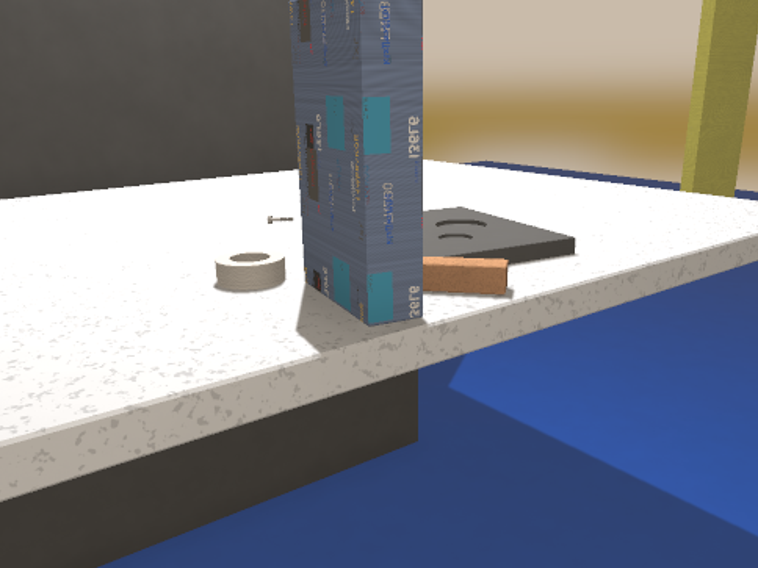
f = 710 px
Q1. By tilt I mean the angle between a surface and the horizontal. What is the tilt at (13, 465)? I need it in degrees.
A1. 90

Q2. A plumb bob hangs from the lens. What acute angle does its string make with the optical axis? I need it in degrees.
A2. 74

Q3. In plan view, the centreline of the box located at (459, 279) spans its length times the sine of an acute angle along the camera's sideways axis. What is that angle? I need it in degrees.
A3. 76

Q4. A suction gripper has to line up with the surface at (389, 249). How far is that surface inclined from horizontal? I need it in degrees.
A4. 90

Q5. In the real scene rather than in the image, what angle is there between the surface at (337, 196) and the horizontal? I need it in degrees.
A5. 90

